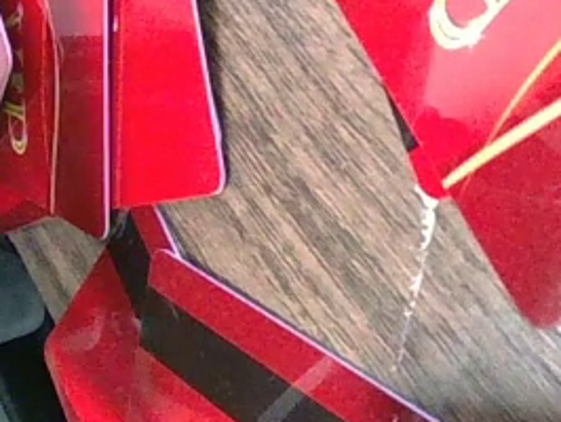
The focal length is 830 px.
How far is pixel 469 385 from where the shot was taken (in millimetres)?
90

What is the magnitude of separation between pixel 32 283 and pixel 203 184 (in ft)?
0.255

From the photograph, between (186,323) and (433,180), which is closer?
(433,180)

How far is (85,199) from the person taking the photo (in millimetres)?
148

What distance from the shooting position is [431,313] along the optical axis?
0.308 ft

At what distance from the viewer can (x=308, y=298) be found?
0.360 ft

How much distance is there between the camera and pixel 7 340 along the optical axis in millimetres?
192

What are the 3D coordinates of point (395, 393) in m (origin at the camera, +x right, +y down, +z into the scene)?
(0.014, 0.022, 0.099)

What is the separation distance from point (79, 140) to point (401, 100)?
7.3cm

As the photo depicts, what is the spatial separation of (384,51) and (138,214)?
0.198ft

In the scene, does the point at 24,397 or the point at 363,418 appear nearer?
the point at 363,418

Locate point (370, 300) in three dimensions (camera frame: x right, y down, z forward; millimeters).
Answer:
(11, 11, 101)

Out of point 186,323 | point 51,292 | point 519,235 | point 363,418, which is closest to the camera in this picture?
point 519,235

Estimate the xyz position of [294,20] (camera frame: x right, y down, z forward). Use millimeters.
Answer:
(2, -25, 108)

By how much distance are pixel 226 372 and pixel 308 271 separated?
25mm

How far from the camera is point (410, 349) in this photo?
0.317 ft

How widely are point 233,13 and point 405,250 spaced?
0.045 meters

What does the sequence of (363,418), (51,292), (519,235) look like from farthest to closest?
(51,292) → (363,418) → (519,235)

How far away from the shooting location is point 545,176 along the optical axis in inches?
3.16

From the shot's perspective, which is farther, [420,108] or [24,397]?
[24,397]

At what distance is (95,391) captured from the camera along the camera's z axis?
155mm

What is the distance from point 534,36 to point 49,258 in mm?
116

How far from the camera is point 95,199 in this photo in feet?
0.478
